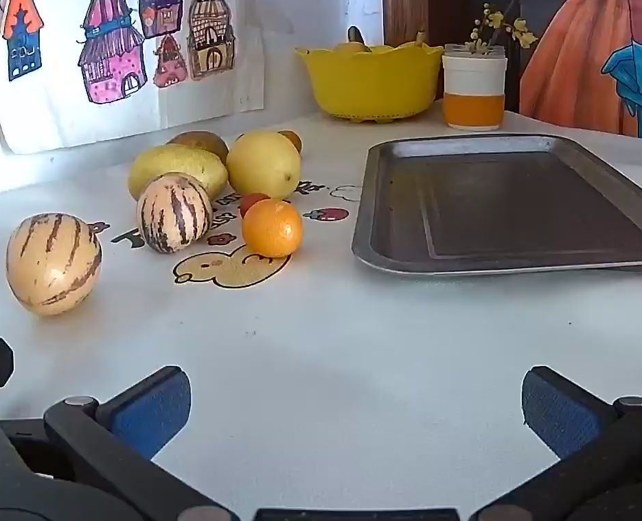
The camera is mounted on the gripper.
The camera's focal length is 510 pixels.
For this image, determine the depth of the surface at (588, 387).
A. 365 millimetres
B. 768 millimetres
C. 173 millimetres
C.
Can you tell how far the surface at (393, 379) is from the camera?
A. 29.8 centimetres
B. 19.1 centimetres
B.
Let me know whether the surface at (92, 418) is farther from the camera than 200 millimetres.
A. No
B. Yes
A.
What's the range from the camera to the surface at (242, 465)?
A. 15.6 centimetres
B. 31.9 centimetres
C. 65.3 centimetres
A.
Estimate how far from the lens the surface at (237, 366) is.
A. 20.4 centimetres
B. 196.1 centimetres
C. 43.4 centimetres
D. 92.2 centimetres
A.
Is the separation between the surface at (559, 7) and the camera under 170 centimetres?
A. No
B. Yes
B.
